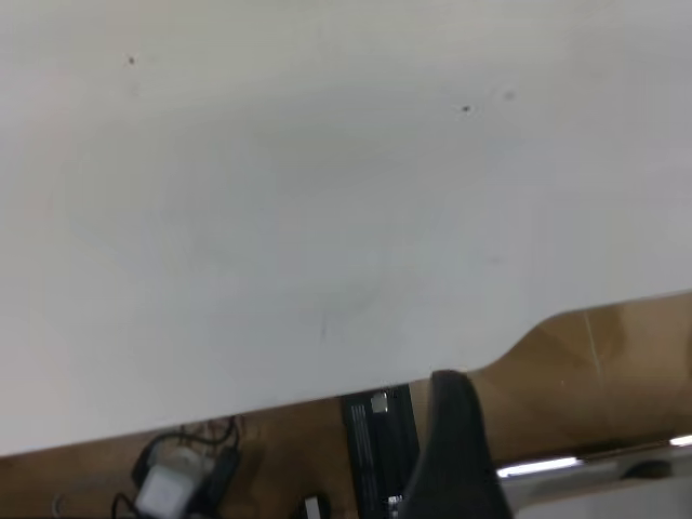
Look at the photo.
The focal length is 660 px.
Please compare the spot at pixel column 454, row 341 and the brown floor located at column 606, row 357 and say which is nearer to the camera.
Options: the brown floor located at column 606, row 357 | the spot at pixel column 454, row 341
Answer: the spot at pixel column 454, row 341
The spot at pixel column 18, row 415 is how far from the camera?
Options: 1339 millimeters | 212 millimeters | 392 millimeters | 725 millimeters
Answer: 392 millimeters
Depth estimate for the spot at pixel column 676, row 237, please.
Options: 231 millimeters | 403 millimeters
Answer: 403 millimeters
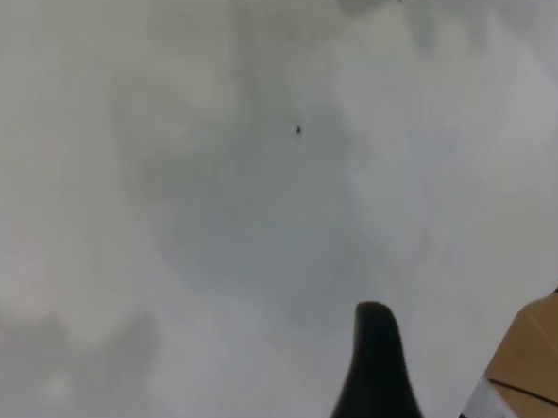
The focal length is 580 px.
Please compare the spot at pixel column 416, row 103 and the brown board located at column 548, row 358 and say which is nearer to the camera.
Options: the brown board located at column 548, row 358 | the spot at pixel column 416, row 103
Answer: the spot at pixel column 416, row 103
The spot at pixel column 466, row 373 is how far from the camera?
Options: 801 millimeters | 443 millimeters
Answer: 443 millimeters
Depth estimate for the spot at pixel column 422, row 403, please.
Options: 416 millimeters | 246 millimeters
Answer: 416 millimeters
